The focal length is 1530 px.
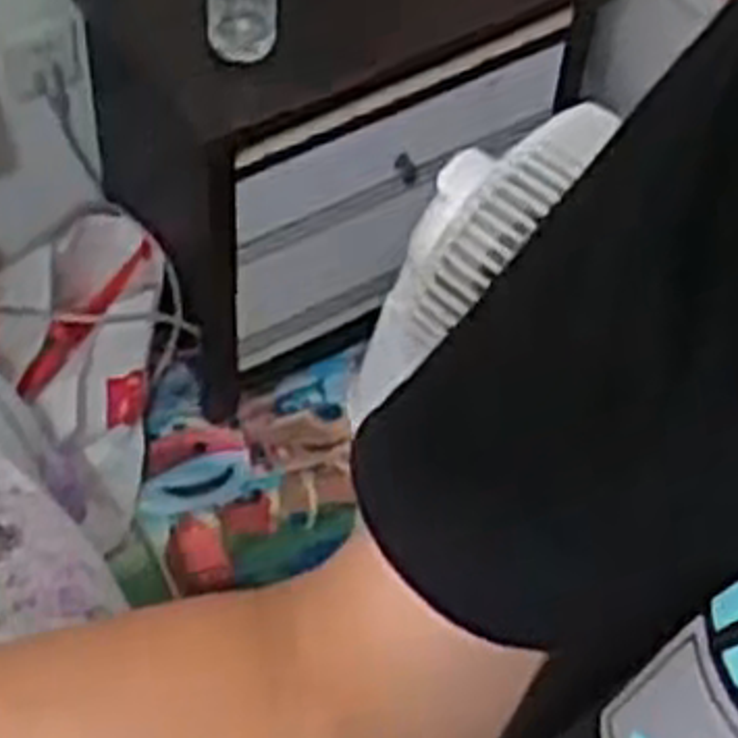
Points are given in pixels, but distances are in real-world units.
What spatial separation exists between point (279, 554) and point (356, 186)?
39.4 cm

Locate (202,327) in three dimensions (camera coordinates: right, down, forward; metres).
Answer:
(-0.180, -0.044, 1.652)

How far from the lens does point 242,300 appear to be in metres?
1.575

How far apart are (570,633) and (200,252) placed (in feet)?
4.222

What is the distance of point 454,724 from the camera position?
16.43 inches

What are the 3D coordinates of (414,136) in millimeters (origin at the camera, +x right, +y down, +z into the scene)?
(41, -223, 1534)

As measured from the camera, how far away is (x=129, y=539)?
1574 millimetres

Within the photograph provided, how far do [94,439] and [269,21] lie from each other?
459mm

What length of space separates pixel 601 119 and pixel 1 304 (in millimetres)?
788

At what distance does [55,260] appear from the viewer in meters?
1.632

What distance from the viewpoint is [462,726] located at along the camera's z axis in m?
0.417

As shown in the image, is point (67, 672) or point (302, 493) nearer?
point (67, 672)

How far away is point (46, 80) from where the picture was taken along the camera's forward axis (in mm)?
1632

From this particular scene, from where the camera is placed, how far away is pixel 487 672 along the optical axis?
398 millimetres

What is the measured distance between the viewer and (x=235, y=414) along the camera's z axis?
1.719 m

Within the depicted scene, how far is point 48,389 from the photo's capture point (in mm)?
1526

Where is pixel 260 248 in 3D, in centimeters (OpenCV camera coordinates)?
(-10.8, -11.8, 152.8)

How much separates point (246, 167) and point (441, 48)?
21.3 cm

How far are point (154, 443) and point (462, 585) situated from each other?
1.316m
